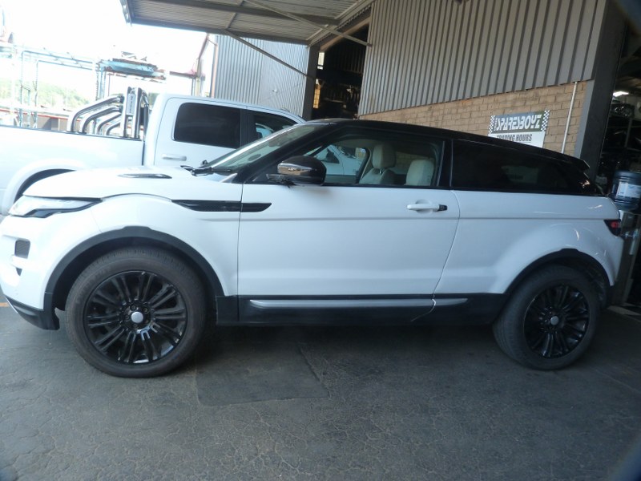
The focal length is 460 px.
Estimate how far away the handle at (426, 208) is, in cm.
275.3
